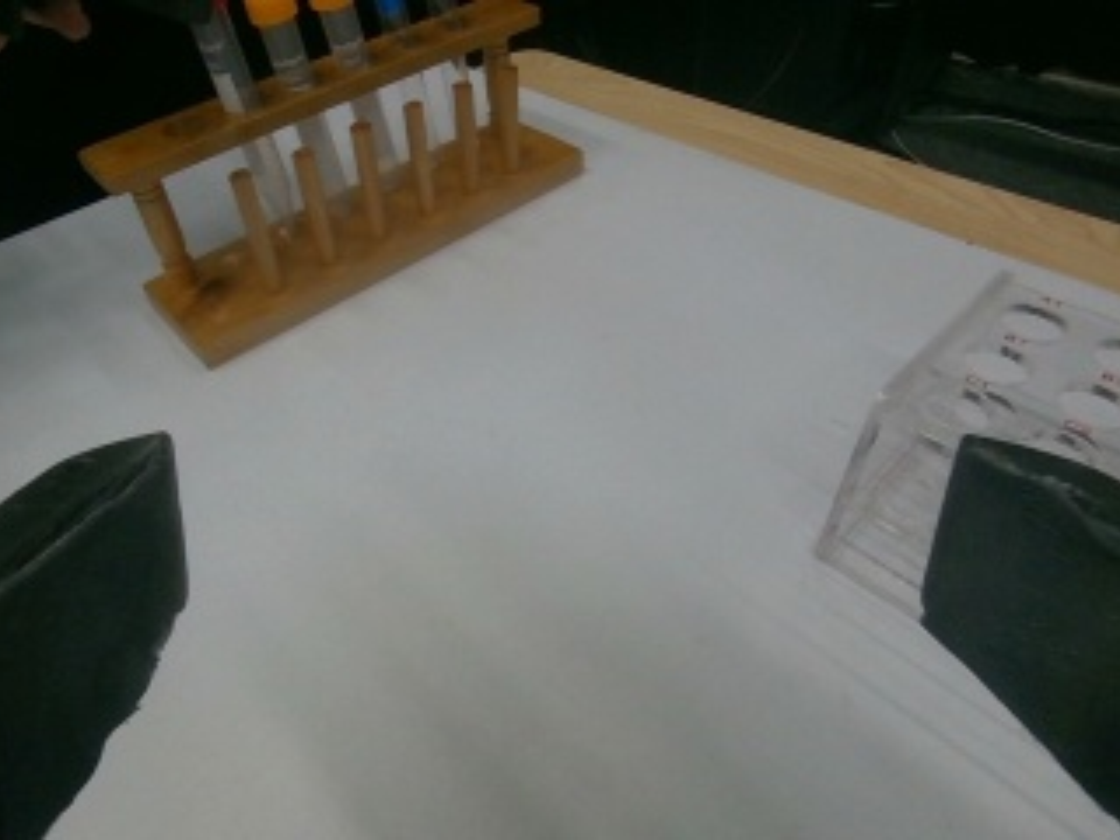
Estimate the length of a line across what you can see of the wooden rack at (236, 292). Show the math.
True size: about 20.6 cm
Edge pixels: (159, 253), (514, 80)
Size in the image = sqrt((514 - 159)^2 + (253 - 80)^2) = 395 px
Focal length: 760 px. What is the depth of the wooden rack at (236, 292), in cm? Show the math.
Distance from the camera = focal length * true size / size in the image = 760 * 20.6 / 395 = 39.6 cm
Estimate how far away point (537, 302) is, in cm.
36.0
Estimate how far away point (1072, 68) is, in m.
1.735
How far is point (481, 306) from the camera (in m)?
0.362
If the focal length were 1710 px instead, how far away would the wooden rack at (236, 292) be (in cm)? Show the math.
Distance from the camera = focal length * true size / size in the image = 1710 * 20.6 / 395 = 89.2 cm
